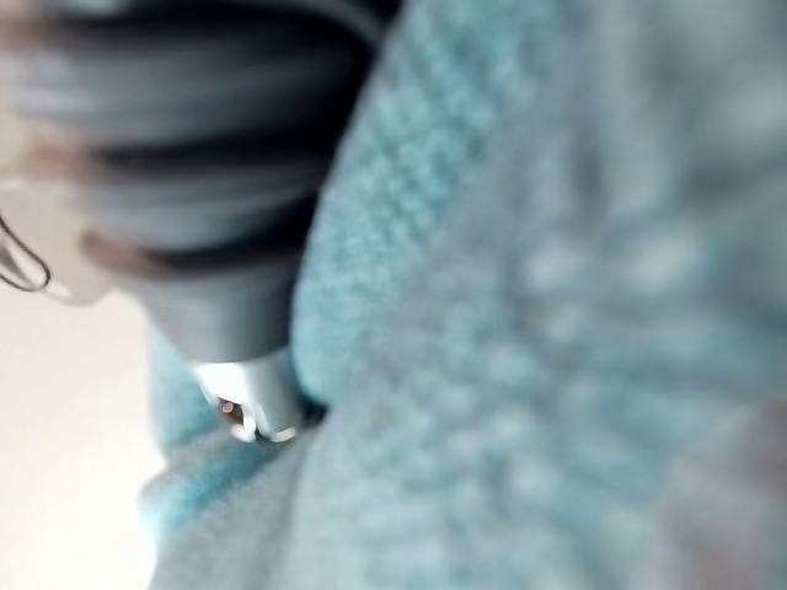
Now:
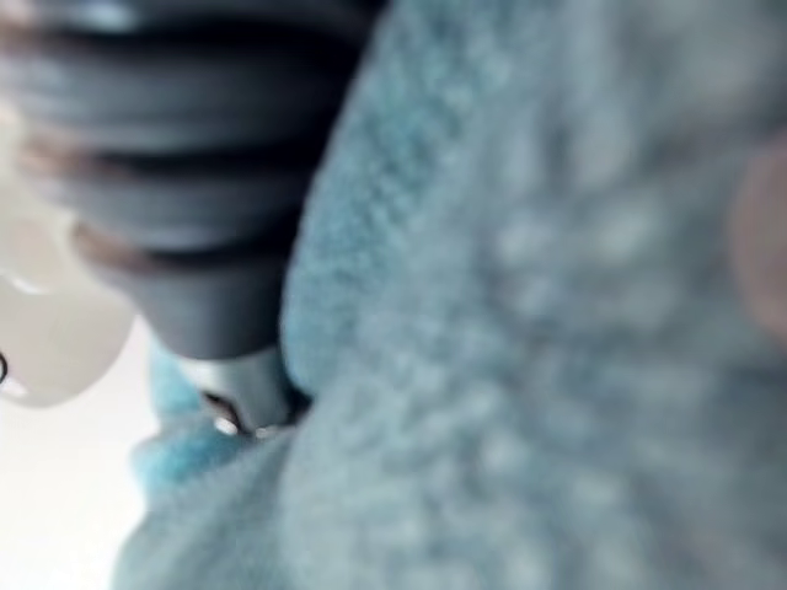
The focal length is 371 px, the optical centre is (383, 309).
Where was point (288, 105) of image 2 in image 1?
on the gripper
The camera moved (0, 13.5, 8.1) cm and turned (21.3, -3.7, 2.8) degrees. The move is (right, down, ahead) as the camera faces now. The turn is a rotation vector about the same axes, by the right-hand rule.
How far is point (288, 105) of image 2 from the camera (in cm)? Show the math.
In image 1: it moves with the camera, so can't triangulate
Estimated depth ≈ 5.1 cm
